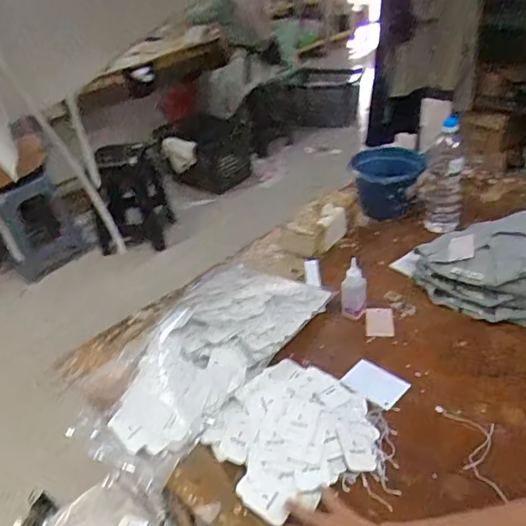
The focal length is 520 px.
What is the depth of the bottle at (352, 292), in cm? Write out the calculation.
Endpoints: (353, 257), (353, 319)
Actual size ≈ 12.3 cm
Size in pixels = 319 − 257 = 62 px
Distance = focal length × actual size ÷ size in pixels = 520 × 12.3 ÷ 62 = 103.2 cm
